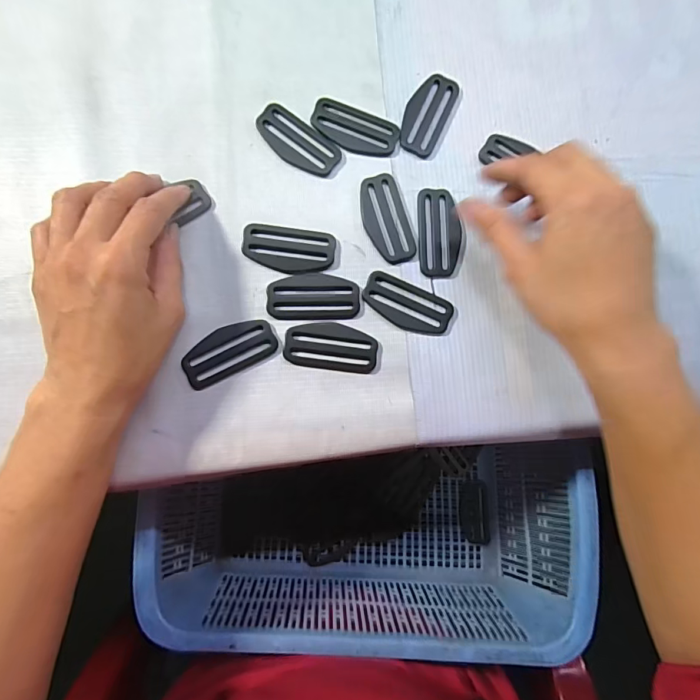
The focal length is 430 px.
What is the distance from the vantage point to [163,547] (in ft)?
1.117

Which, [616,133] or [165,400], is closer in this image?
[165,400]

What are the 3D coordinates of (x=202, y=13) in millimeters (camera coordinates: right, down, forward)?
(-103, -234, 298)

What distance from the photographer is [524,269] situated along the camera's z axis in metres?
0.233

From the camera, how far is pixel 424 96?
0.303 meters

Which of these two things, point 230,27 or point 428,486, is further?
point 428,486

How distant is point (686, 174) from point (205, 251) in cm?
34.2

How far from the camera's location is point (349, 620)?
1.154 feet

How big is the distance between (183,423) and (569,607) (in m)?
0.331

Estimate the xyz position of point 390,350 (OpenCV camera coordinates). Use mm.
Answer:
(26, 1, 284)

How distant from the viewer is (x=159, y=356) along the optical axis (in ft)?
0.796

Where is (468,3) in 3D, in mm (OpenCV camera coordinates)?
(86, -252, 320)

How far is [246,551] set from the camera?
16.63 inches

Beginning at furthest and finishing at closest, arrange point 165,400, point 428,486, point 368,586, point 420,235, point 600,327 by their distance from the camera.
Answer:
point 428,486 → point 368,586 → point 420,235 → point 165,400 → point 600,327

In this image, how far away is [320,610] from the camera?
1.192 ft

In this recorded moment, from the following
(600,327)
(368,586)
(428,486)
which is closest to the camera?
(600,327)

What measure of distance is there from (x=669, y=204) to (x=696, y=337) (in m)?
0.095

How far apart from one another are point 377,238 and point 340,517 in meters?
0.289

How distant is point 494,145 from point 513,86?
5.3 cm

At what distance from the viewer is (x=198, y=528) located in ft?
1.277

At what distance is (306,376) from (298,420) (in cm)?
2.8

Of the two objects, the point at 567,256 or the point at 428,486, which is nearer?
the point at 567,256

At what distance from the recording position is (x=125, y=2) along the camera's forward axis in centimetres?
29.3
